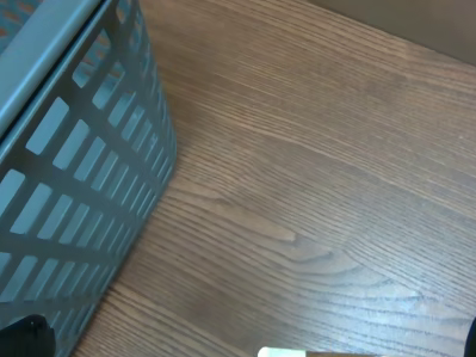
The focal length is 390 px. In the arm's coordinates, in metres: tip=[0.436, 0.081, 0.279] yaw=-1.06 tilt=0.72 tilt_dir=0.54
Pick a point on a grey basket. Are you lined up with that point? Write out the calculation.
Grey basket: pixel (18, 205)
Going straight down, the gripper lands at: (259, 316)
Gap right in the picture ≈ -0.102 m
Gap up in the picture ≈ 0.048 m
Picture right, in the arm's axes = (cos(yaw), sin(yaw)) = (cos(-1.06), sin(-1.06)) = (0.489, -0.872)
Picture up, in the arm's axes = (-sin(yaw), cos(yaw)) = (0.872, 0.489)
Move = gap right × picture right + gap up × picture up = -0.102 × (0.489, -0.872) + 0.048 × (0.872, 0.489) = (-0.008, 0.112) m
New position = tip + move = (0.436, 0.081) + (-0.008, 0.112) = (0.428, 0.193) m
Distance to move = √((-0.008)² + 0.112²) = 0.112 m
Lined up (within 0.02 m)? 0.112 ≥ 0.02, so no
